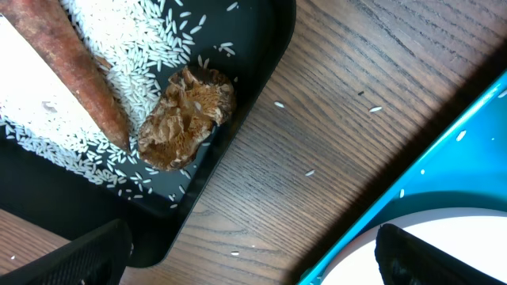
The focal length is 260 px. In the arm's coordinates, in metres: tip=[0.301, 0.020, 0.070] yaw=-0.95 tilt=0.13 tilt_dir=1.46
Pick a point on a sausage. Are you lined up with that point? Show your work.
Sausage: pixel (37, 18)
Spot straight below the gripper: (264, 151)
Gap right in the image: about -0.113 m
Gap up in the image: about 0.077 m
Image right, in the arm's axes = (cos(yaw), sin(yaw)) = (cos(-0.95), sin(-0.95)) = (0.582, -0.813)
Image up, in the arm's axes = (-sin(yaw), cos(yaw)) = (0.813, 0.582)
Move = gap right * image right + gap up * image up = -0.113 * (0.582, -0.813) + 0.077 * (0.813, 0.582) = (-0.003, 0.137) m
New position = tip + move = (0.301, 0.020) + (-0.003, 0.137) = (0.298, 0.157) m
Length of the move = sqrt((-0.003)^2 + 0.137^2) = 0.137 m
Lined up (within 0.02 m)? 0.137 >= 0.02, so no
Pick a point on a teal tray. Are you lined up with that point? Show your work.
Teal tray: pixel (455, 177)
Spot straight below the gripper: (264, 151)
Gap right in the image: about 0.119 m
Gap up in the image: about -0.009 m
Image right, in the arm's axes = (cos(yaw), sin(yaw)) = (cos(-0.95), sin(-0.95)) = (0.582, -0.813)
Image up, in the arm's axes = (-sin(yaw), cos(yaw)) = (0.813, 0.582)
Move = gap right * image right + gap up * image up = 0.119 * (0.582, -0.813) + (-0.009) * (0.813, 0.582) = (0.062, -0.102) m
New position = tip + move = (0.301, 0.020) + (0.062, -0.102) = (0.363, -0.082) m
Length of the move = sqrt(0.062^2 + (-0.102)^2) = 0.119 m
Lined up (within 0.02 m)? 0.119 >= 0.02, so no
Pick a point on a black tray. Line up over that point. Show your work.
Black tray: pixel (50, 196)
Spot straight below the gripper: (264, 151)
Gap right in the image: about -0.143 m
Gap up in the image: about -0.032 m
Image right, in the arm's axes = (cos(yaw), sin(yaw)) = (cos(-0.95), sin(-0.95)) = (0.582, -0.813)
Image up, in the arm's axes = (-sin(yaw), cos(yaw)) = (0.813, 0.582)
Move = gap right * image right + gap up * image up = -0.143 * (0.582, -0.813) + (-0.032) * (0.813, 0.582) = (-0.109, 0.098) m
New position = tip + move = (0.301, 0.020) + (-0.109, 0.098) = (0.192, 0.118) m
Length of the move = sqrt((-0.109)^2 + 0.098^2) = 0.147 m
Already lined up (within 0.02 m)? 0.147 >= 0.02, so no
